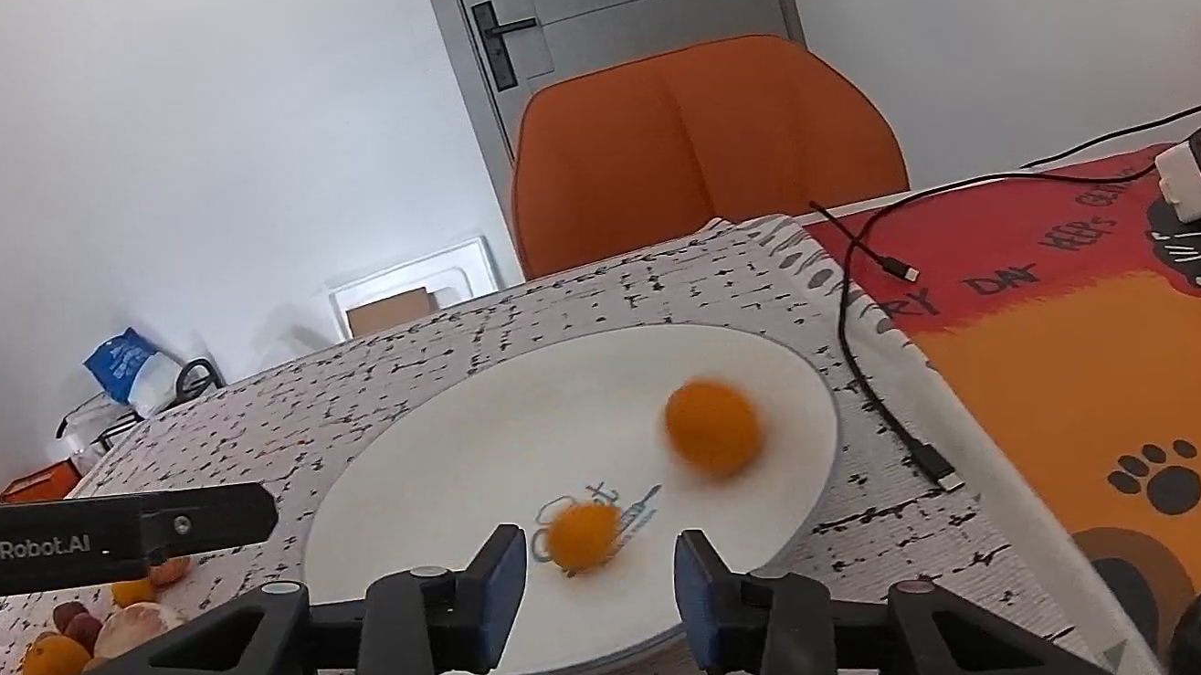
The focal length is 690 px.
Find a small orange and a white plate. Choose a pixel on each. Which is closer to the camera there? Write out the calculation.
Small orange: pixel (711, 425), depth ≈ 25.4 cm
White plate: pixel (564, 421), depth ≈ 31.7 cm
Comparison: 25.4 < 31.7
Answer: small orange
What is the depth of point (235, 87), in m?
1.54
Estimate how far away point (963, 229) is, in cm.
43.3
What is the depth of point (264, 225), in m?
1.72
